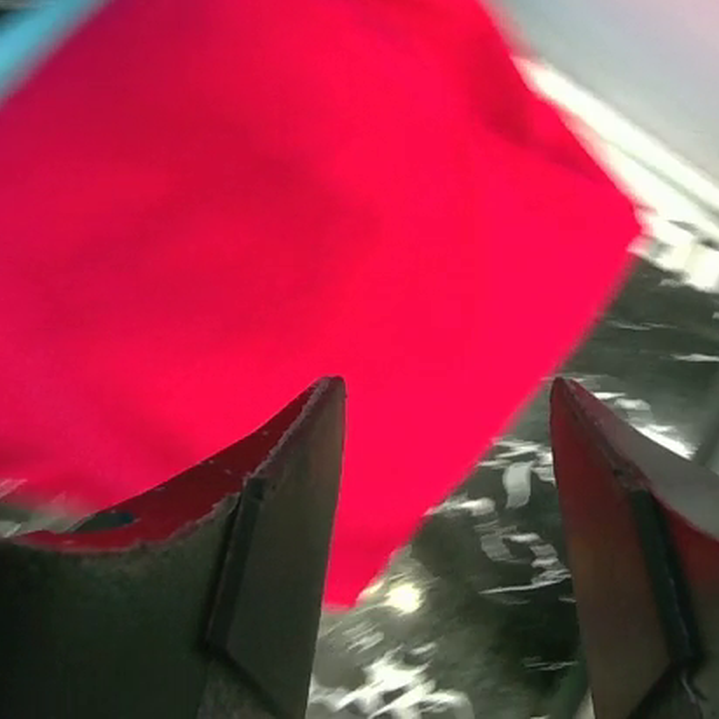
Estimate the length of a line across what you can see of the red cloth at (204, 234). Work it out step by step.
Physical span ≈ 21.2 cm
Edges: (21, 88), (479, 455)
Span in pixels = √((479 − 21)² + (455 − 88)²) = 587 px
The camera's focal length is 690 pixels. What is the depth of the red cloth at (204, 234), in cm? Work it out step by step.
Depth = focal length × physical span / span in pixels = 690 × 21.2 / 587 = 24.9 cm
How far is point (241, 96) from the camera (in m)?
0.230
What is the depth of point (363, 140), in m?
0.249
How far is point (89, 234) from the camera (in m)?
0.222
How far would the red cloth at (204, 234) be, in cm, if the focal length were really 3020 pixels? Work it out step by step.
Depth = focal length × physical span / span in pixels = 3020 × 21.2 / 587 = 109.1 cm
